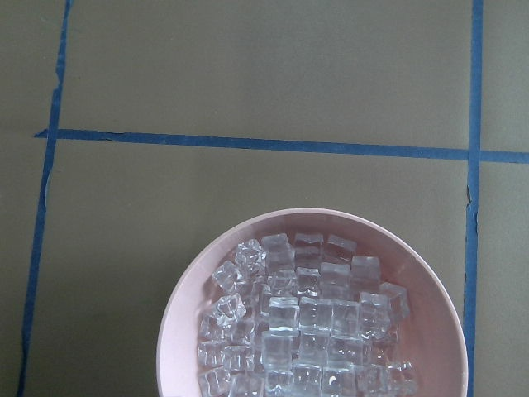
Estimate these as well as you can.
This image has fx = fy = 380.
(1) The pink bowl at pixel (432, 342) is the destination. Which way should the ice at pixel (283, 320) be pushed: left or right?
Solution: right
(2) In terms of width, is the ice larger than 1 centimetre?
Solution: yep
